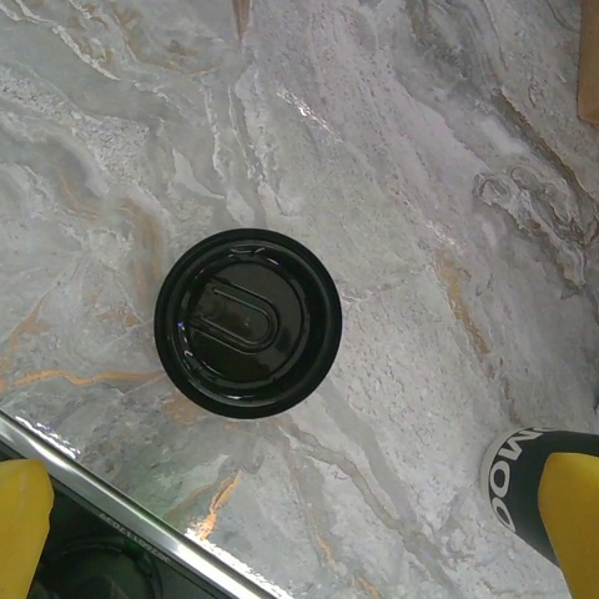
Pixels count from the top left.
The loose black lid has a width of 9.0 cm.
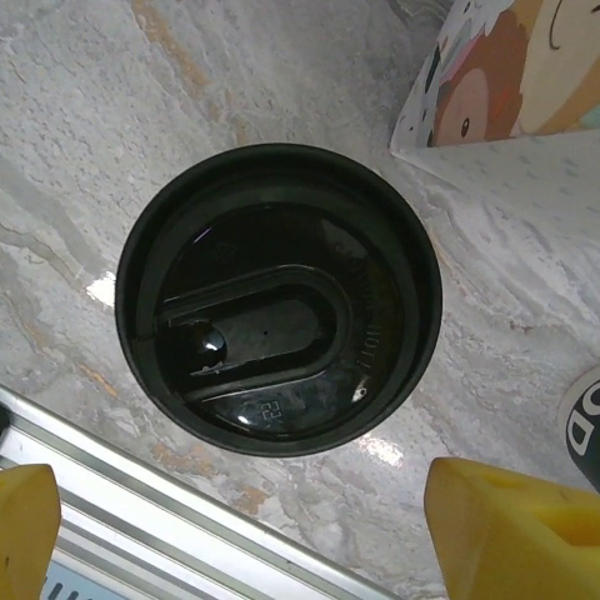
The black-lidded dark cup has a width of 8.4 cm.
